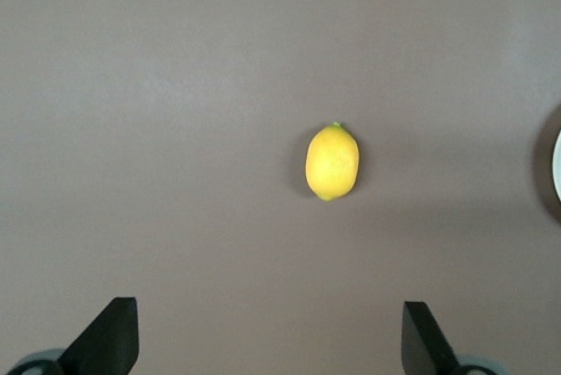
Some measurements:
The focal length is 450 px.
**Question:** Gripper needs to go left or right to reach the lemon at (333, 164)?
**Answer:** Right.

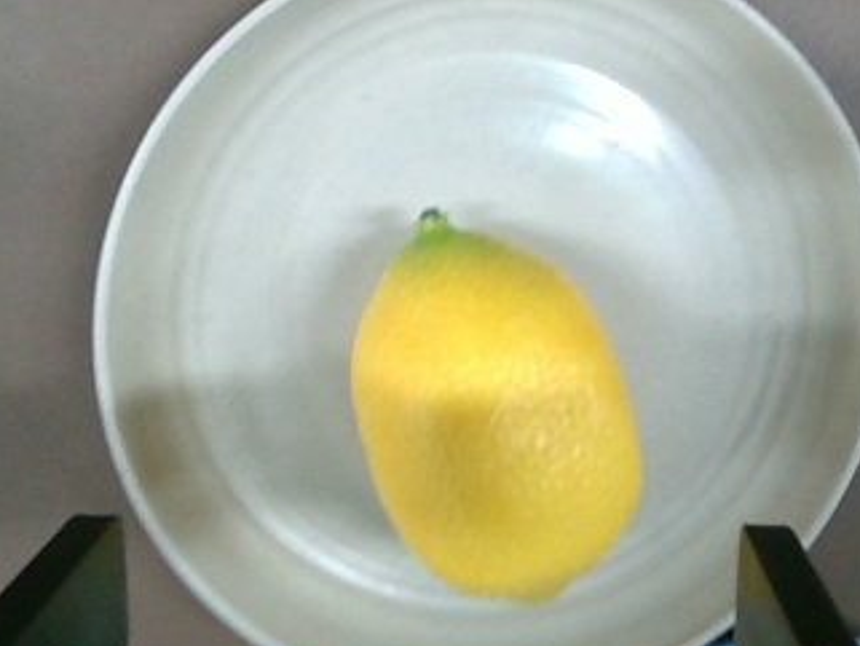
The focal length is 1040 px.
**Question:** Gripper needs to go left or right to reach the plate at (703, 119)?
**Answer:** Right.

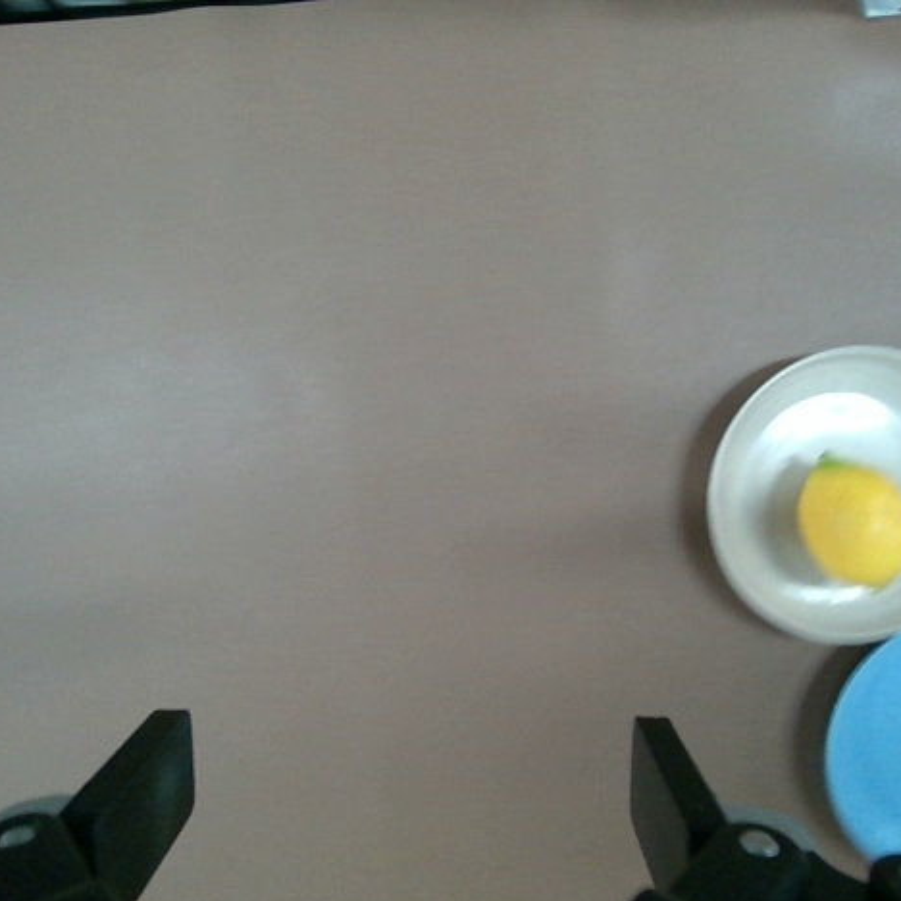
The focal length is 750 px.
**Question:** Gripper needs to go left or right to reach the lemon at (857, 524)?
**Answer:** Right.

